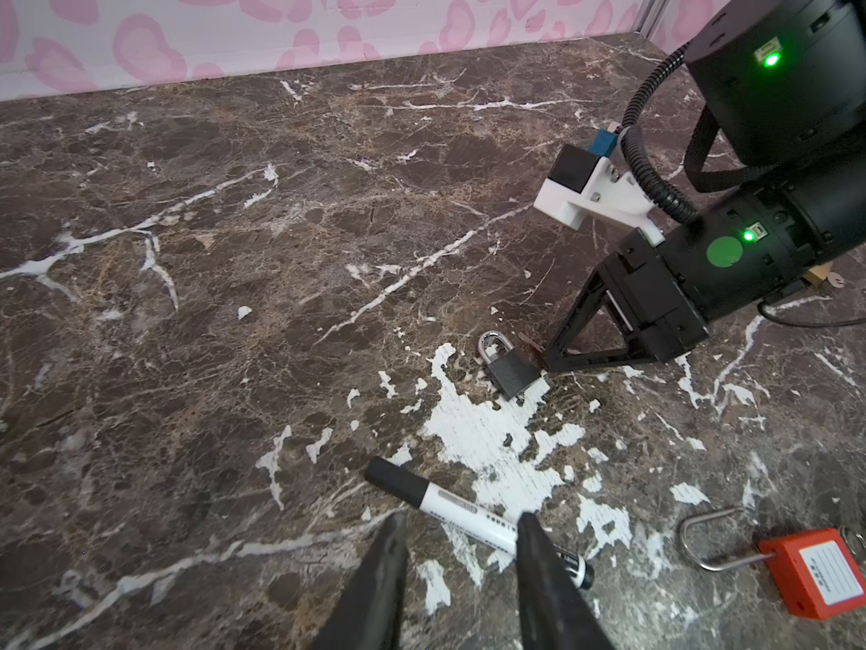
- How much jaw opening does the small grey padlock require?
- 1.2 inches
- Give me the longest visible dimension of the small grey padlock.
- 2.1 inches
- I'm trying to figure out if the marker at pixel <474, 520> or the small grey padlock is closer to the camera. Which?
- the marker
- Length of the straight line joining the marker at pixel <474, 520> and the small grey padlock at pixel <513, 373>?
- 3.8 inches
